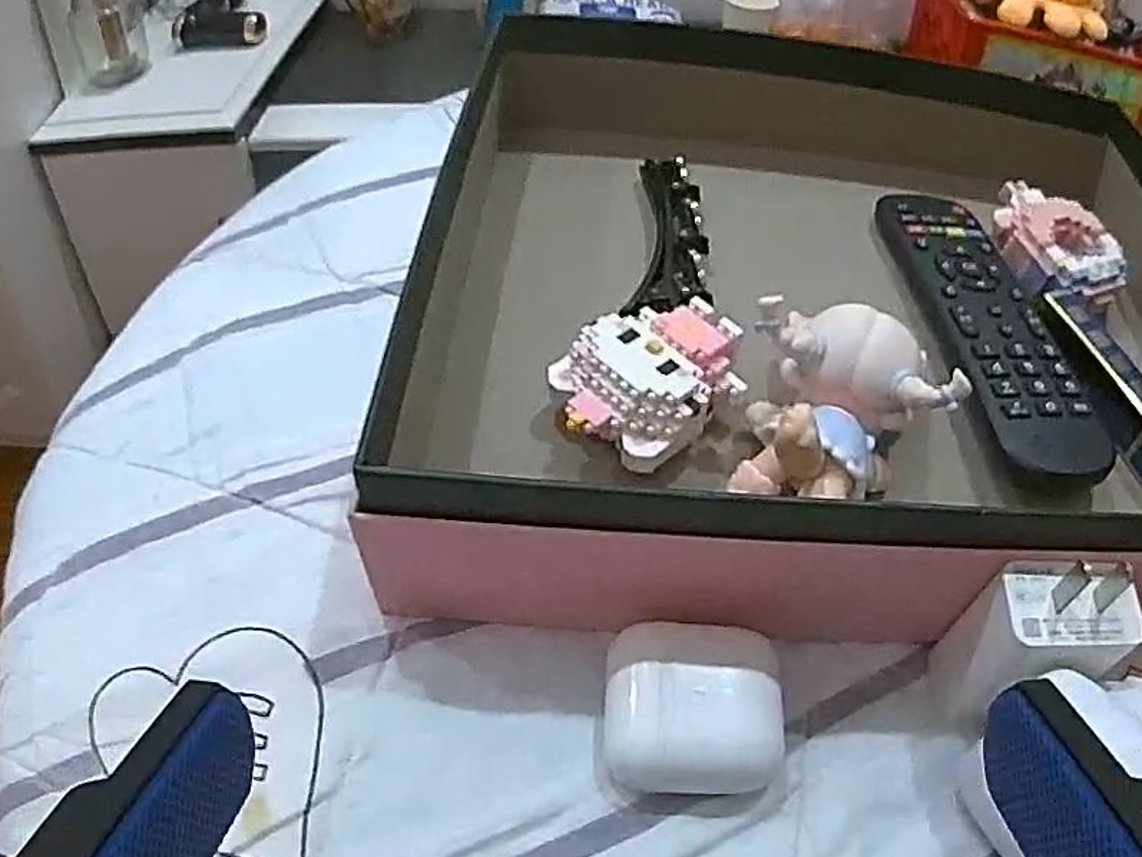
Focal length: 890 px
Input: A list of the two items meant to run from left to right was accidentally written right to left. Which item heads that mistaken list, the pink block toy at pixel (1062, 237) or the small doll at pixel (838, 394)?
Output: the pink block toy
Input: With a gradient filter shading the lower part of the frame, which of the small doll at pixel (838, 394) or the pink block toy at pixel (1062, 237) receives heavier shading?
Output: the small doll
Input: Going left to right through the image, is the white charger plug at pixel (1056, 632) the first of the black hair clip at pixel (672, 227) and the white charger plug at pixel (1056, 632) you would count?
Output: no
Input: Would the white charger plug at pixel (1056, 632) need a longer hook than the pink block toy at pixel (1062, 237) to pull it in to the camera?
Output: no
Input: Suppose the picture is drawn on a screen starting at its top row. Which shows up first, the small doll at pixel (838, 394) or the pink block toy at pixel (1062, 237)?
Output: the pink block toy
